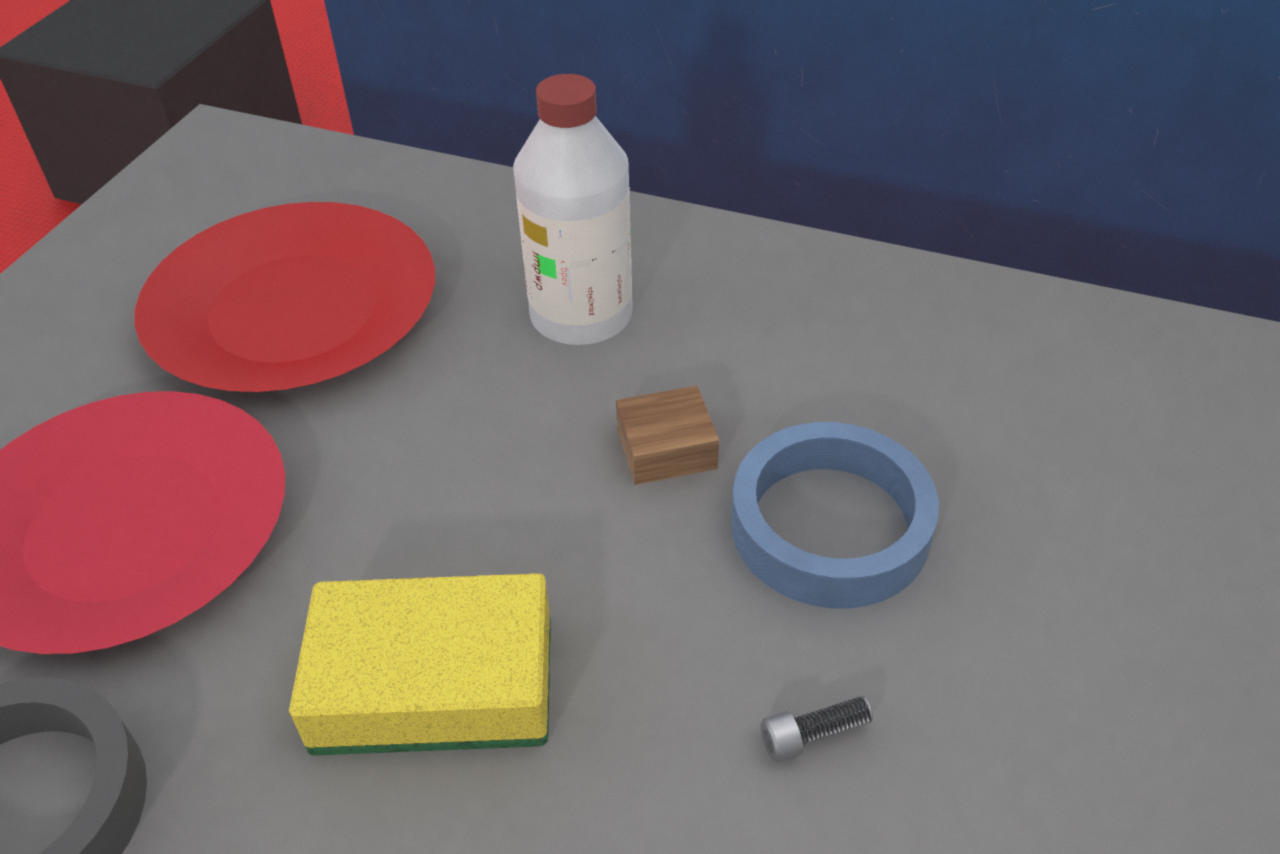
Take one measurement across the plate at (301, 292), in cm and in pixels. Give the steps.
True span: about 17.2 cm
Edge pixels: (135, 326), (434, 266)
Span in pixels = sqrt((434 - 135)^2 + (326 - 266)^2) = 305 px
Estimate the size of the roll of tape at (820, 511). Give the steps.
True span: about 9.5 cm
Edge pixels: (733, 490), (931, 539)
Span in pixels = sqrt((931 - 733)^2 + (539 - 490)^2) = 204 px
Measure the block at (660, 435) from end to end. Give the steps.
True span: about 4.7 cm
Edge pixels: (622, 443), (712, 425)
Span in pixels = sqrt((712 - 622)^2 + (443 - 425)^2) = 92 px
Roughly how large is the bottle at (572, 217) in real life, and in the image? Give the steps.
True span: about 15.2 cm
Edge pixels: (568, 74), (577, 344)
Span in pixels = sqrt((577 - 568)^2 + (344 - 74)^2) = 270 px
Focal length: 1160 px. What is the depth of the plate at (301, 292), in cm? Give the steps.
Depth = focal length * true span / span in pixels = 1160 * 17.2 / 305 = 65.4 cm
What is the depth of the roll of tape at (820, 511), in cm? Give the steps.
Depth = focal length * true span / span in pixels = 1160 * 9.5 / 204 = 54.0 cm
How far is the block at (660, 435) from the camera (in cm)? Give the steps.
Depth = focal length * true span / span in pixels = 1160 * 4.7 / 92 = 59.3 cm
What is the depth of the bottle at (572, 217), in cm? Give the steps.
Depth = focal length * true span / span in pixels = 1160 * 15.2 / 270 = 65.3 cm
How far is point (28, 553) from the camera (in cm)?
56.7
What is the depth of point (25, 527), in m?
0.58
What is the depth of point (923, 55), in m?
0.84
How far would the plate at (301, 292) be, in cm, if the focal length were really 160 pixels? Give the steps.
Depth = focal length * true span / span in pixels = 160 * 17.2 / 305 = 9.0 cm
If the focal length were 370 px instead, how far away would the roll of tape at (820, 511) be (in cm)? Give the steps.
Depth = focal length * true span / span in pixels = 370 * 9.5 / 204 = 17.2 cm
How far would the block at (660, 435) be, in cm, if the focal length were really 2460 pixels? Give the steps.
Depth = focal length * true span / span in pixels = 2460 * 4.7 / 92 = 125.7 cm
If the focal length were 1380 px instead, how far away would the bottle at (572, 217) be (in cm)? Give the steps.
Depth = focal length * true span / span in pixels = 1380 * 15.2 / 270 = 77.7 cm
